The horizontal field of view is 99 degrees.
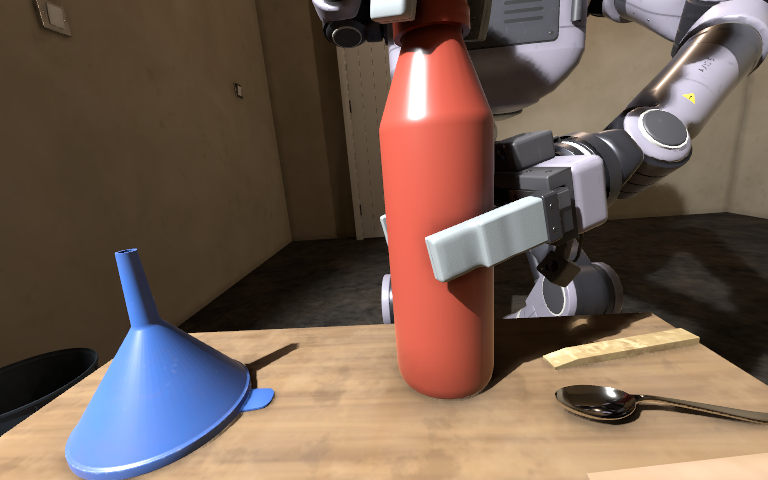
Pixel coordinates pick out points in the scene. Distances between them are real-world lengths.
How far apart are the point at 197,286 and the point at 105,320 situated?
489 mm

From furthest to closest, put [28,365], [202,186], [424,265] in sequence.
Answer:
[202,186] → [28,365] → [424,265]

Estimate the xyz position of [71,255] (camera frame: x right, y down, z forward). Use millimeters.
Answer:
(-966, 48, 1012)

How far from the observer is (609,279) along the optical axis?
23.35 inches

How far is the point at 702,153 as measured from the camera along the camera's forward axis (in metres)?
2.541

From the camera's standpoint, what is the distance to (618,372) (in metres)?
0.247

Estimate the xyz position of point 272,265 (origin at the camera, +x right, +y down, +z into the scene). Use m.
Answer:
(-0.762, 0.174, 2.234)

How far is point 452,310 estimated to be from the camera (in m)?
0.213

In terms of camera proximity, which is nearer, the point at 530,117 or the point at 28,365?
the point at 28,365

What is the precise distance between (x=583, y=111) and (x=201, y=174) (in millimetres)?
2692

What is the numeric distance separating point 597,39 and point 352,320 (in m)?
2.682

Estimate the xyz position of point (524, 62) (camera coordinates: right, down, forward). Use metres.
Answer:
(0.239, -0.302, 0.557)

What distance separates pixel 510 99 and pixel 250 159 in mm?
2018

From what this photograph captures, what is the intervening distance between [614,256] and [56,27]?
8.419ft

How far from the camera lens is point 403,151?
19.7 cm

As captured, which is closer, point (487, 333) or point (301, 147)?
point (487, 333)

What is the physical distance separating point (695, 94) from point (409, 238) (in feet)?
0.919

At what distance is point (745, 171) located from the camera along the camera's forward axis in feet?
8.102

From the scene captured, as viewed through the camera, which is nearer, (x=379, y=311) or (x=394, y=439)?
(x=394, y=439)

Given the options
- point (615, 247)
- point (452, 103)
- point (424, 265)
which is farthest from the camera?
point (615, 247)

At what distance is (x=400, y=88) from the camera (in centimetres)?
19.8

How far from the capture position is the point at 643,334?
27.9 centimetres

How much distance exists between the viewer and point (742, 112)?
8.056ft
